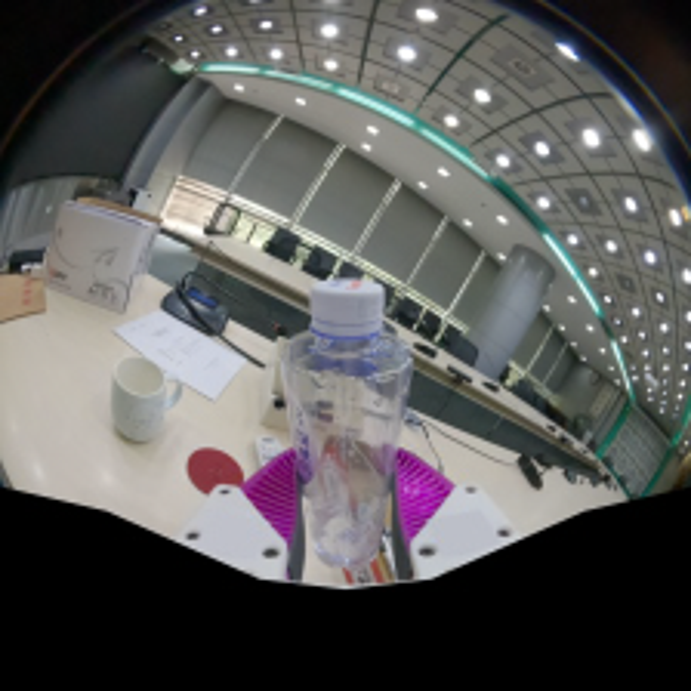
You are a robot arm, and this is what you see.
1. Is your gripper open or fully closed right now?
Your fingers are apart, with a clear bottle between them, so the gripper is not fully closed.
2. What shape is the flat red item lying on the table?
It is round, like a disc.
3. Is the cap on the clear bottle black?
No, the cap on the clear bottle is white.
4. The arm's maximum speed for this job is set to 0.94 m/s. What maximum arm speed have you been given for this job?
0.94 m/s
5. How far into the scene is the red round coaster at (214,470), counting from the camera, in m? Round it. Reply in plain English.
0.3 m.
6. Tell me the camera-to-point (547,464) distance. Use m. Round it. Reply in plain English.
Approximately 1.2 m.
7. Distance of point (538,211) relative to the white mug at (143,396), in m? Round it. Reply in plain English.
They're about 4.1 m apart.
